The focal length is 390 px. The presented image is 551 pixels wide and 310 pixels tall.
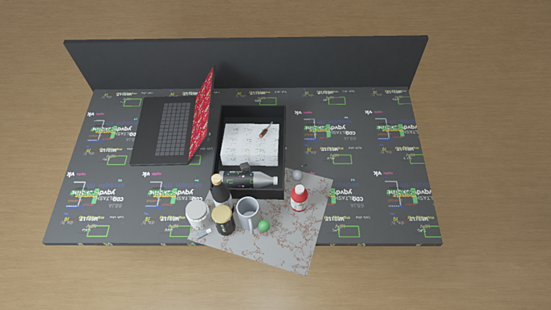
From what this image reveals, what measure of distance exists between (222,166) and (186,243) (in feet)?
1.053

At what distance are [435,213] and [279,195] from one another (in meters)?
0.551

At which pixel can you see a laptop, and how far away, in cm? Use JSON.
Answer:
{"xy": [173, 127], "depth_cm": 160.9}

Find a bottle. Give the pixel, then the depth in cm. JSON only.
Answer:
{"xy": [246, 179], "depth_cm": 140.8}

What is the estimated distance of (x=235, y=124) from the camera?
1547 millimetres

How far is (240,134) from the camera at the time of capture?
59.47 inches

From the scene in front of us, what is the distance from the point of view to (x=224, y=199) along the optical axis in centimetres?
129.3

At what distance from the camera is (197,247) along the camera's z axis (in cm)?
197.1

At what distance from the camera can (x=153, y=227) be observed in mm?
1390

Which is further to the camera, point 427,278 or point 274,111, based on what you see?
point 427,278

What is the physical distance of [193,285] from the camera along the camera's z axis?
6.139ft

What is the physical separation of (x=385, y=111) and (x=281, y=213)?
627 millimetres

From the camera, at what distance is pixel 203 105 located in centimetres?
151.6

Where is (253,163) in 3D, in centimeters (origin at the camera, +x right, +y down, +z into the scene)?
(-8.4, 3.3, 147.6)

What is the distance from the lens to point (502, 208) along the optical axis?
2.041 meters

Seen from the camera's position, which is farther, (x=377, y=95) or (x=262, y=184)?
(x=377, y=95)

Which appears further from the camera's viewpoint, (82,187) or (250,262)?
(250,262)

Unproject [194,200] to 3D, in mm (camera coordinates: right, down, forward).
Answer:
(-273, 155, 1334)

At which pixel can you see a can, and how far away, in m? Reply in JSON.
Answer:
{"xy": [224, 219], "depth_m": 1.267}

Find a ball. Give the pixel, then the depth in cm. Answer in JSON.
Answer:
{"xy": [264, 226], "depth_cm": 134.2}

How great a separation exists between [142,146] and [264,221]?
1.946 feet
